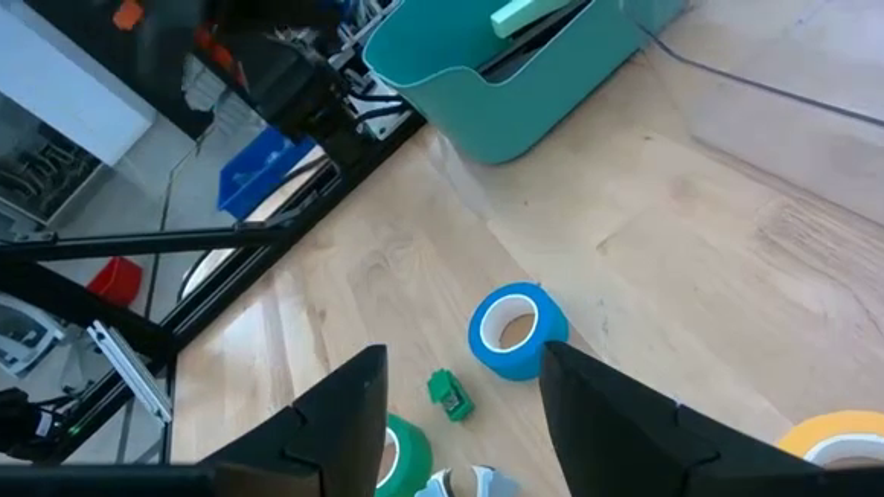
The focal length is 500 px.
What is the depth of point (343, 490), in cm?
6.8
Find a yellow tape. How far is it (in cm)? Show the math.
Position in the image: (851, 433)
Endpoints: (839, 412), (839, 459)
Span in pixels = 459 − 412 = 47 px
Physical span ≈ 1.9 cm
Depth = focal length × physical span / span in pixels = 500 × 1.9 / 47 = 20.2 cm
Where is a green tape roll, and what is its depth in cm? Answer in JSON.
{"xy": [404, 480], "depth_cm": 31.4}
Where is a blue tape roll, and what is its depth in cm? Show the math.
Position in the image: (520, 299)
Endpoints: (488, 365), (547, 293)
Span in pixels = √((547 − 488)² + (365 − 293)²) = 93 px
Physical span ≈ 6.0 cm
Depth = focal length × physical span / span in pixels = 500 × 6.0 / 93 = 32.3 cm
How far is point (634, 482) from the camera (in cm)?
6.9
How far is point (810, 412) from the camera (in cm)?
22.6
